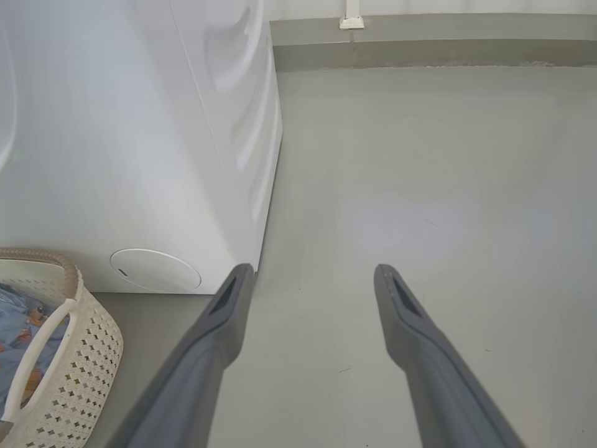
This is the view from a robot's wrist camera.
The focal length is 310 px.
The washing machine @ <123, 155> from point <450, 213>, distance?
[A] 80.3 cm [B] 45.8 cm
B
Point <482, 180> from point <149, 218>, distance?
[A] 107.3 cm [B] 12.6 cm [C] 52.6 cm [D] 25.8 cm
C
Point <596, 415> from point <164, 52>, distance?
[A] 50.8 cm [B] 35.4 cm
A
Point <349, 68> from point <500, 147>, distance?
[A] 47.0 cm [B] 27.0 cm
A
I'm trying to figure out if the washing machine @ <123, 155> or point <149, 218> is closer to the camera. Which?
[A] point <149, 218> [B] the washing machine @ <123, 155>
B
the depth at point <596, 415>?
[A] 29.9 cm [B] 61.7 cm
A
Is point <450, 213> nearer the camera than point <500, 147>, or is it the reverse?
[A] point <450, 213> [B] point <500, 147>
A
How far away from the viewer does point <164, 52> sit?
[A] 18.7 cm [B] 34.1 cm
A
